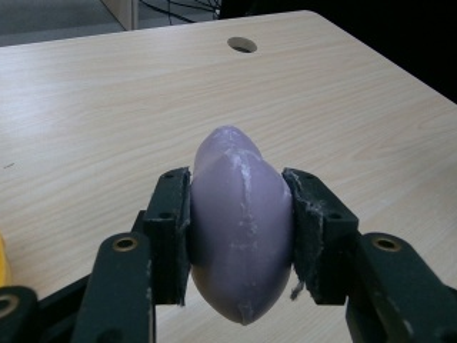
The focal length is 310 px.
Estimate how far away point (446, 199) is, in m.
0.354
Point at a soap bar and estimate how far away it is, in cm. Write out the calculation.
Location: (240, 220)
Edges: (193, 225), (292, 225)
Apparent size = 292 - 193 = 99 px
True size ≈ 2.7 cm
Distance from the camera = focal length × true size / apparent size = 310 × 2.7 / 99 = 8.5 cm
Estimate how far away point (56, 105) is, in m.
0.339
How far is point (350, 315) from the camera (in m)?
0.072
